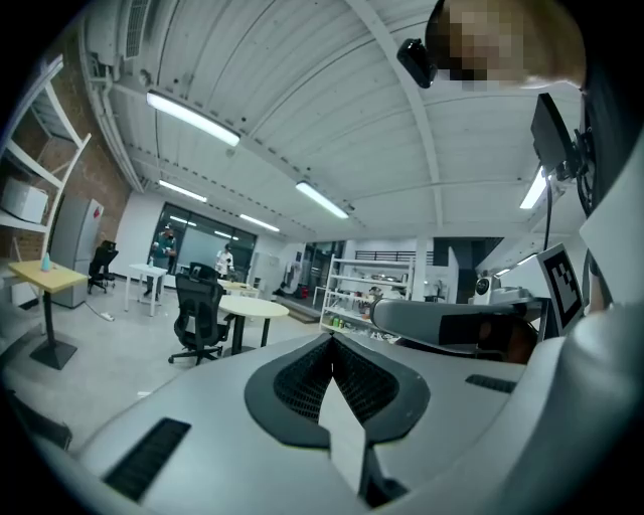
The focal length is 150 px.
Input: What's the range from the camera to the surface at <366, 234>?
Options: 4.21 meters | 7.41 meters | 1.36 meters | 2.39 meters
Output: 4.21 meters
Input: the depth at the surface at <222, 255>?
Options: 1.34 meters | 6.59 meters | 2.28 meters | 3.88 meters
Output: 3.88 meters
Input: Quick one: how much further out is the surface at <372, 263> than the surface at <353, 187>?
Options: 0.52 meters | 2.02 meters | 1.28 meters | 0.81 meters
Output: 0.81 meters
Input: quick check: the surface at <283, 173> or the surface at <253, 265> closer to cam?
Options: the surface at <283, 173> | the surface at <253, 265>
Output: the surface at <283, 173>
